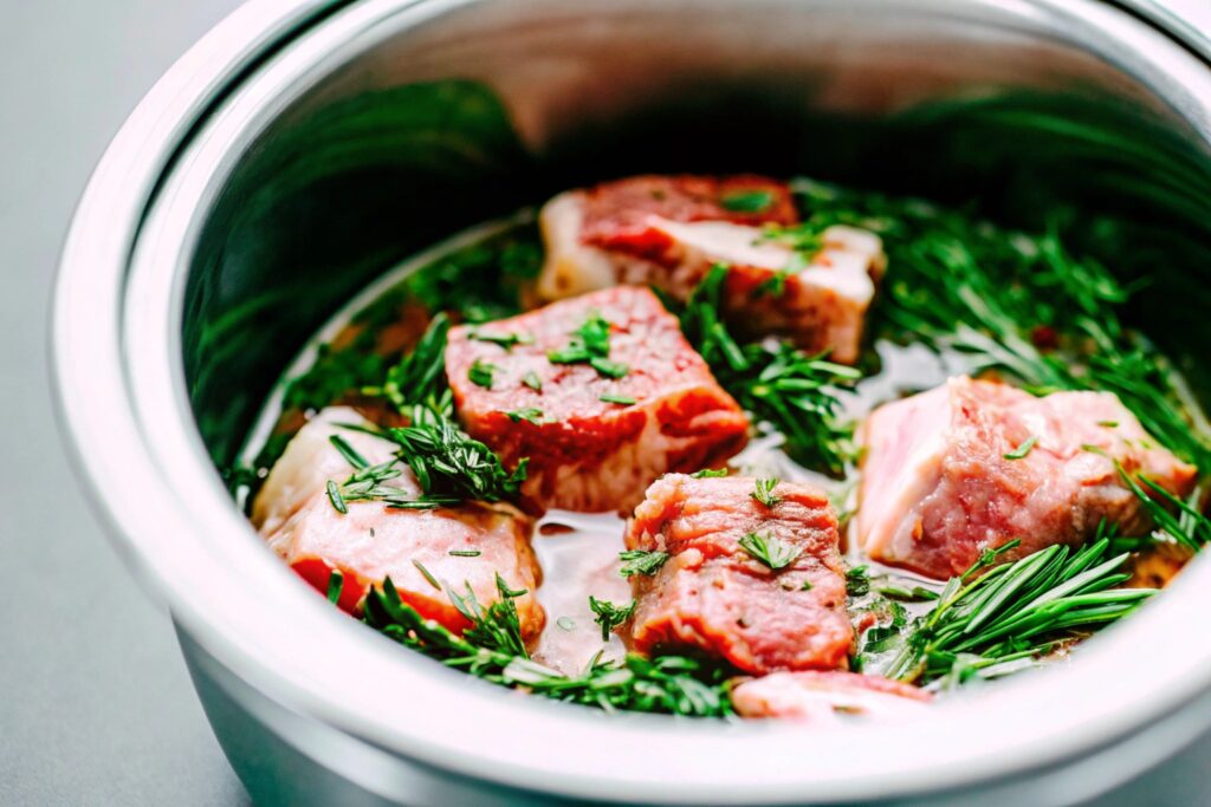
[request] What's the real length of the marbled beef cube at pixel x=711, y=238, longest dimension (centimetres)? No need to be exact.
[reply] around 6 cm
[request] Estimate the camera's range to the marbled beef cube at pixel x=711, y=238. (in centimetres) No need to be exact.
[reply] around 38 cm
